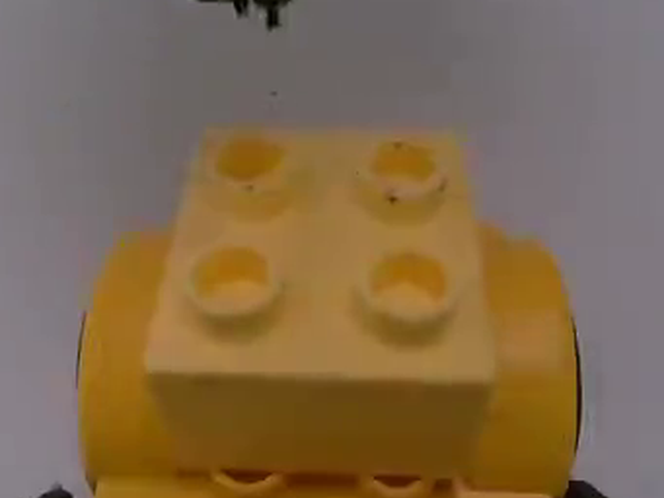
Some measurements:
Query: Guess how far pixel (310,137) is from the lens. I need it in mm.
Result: around 89 millimetres
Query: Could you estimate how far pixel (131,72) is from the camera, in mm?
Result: around 160 millimetres
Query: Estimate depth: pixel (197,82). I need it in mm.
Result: around 158 millimetres
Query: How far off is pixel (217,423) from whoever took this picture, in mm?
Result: around 73 millimetres
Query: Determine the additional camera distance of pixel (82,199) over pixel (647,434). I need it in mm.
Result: around 26 millimetres
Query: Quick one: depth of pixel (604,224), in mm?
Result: around 136 millimetres
